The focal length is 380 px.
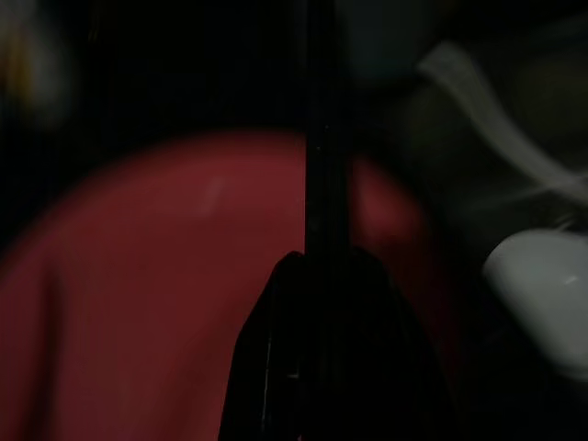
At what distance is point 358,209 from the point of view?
0.139m

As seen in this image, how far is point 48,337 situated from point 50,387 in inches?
0.80

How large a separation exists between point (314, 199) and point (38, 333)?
136mm

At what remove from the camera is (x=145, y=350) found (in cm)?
15.6

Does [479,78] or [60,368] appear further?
[479,78]

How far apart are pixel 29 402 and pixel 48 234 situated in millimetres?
71

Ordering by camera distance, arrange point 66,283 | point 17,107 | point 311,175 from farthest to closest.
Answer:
point 17,107 > point 66,283 > point 311,175

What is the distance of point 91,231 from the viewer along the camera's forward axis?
17.4cm

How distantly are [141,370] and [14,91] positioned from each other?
23.9 centimetres

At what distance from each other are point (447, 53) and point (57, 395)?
35.6 cm

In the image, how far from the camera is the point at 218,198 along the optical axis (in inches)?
6.90

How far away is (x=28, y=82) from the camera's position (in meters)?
0.272

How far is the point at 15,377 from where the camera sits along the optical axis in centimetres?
15.0

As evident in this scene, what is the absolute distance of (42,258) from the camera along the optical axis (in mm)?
168

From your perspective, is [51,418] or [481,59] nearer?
[51,418]

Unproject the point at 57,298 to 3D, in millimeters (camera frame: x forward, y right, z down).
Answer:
(166, -107, 36)

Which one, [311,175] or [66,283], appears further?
[66,283]

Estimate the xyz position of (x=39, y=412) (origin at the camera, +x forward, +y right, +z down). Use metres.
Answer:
(0.149, -0.103, 0.079)

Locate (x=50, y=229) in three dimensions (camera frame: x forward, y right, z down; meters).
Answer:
(0.172, -0.114, 0.006)

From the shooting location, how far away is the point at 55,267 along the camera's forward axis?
0.169m

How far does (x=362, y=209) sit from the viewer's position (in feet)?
0.458

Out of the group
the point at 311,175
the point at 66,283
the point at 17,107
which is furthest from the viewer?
the point at 17,107

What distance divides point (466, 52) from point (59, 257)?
34.8cm
